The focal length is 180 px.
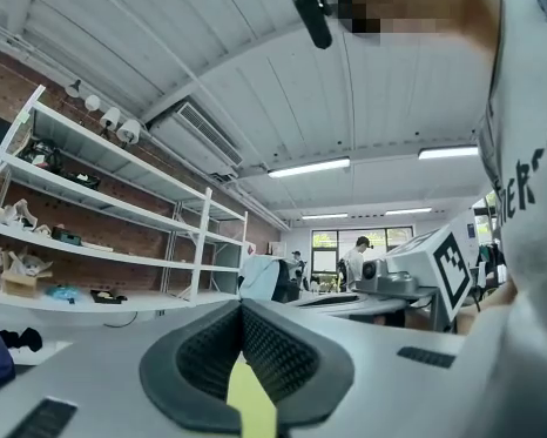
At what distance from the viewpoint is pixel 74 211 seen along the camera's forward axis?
104.1 cm

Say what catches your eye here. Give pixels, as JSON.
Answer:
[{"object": "tablecloth", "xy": [250, 416]}]

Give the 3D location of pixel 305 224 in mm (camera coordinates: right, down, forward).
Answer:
(1069, 193, 5902)

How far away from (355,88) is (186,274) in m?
3.252

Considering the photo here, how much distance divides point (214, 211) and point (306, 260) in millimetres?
3893

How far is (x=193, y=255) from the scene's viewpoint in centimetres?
254.1

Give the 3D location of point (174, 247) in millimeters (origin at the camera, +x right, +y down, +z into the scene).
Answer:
(-1339, 399, 2149)

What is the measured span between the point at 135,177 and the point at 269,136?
1.851 meters

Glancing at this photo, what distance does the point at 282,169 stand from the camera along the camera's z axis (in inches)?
100.67

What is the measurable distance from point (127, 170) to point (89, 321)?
1635 mm

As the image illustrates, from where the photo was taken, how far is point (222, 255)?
2923 mm

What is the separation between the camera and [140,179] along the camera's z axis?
5.034 ft

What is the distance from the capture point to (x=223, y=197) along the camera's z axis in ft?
11.318

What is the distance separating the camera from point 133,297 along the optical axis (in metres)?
1.309

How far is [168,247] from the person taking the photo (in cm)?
207.3

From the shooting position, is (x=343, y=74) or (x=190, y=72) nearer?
(x=190, y=72)

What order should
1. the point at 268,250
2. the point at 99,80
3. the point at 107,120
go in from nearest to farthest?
the point at 107,120
the point at 99,80
the point at 268,250

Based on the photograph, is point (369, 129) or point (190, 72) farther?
point (369, 129)
